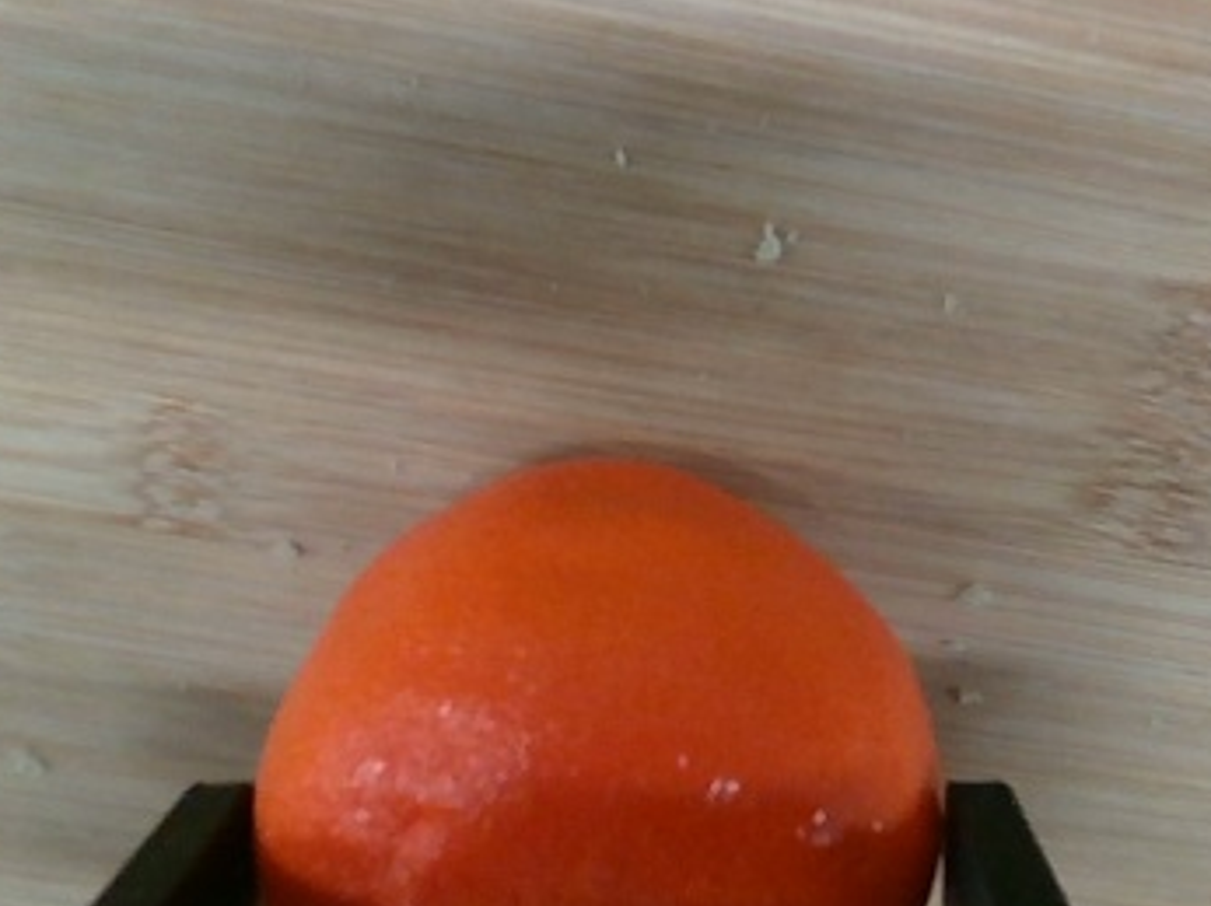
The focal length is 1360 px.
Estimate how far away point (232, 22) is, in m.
0.156
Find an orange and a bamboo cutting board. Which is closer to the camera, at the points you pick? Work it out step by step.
Orange: pixel (600, 774), depth ≈ 12.6 cm
Bamboo cutting board: pixel (250, 176), depth ≈ 16.1 cm
Compare the depths: 12.6 < 16.1
Closer: orange
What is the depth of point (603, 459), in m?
0.168
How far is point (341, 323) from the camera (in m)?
0.166
